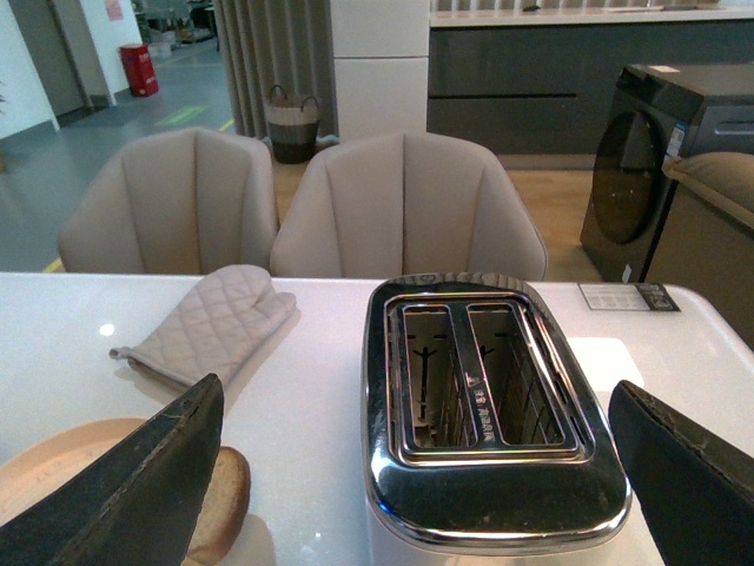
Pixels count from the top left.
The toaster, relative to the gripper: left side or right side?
right
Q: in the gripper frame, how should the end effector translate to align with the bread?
left: 0.132 m; down: 0.266 m
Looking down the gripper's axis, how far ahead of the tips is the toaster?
0.151 m
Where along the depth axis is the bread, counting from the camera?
0.373 m
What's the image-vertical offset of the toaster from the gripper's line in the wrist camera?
down: 0.147 m
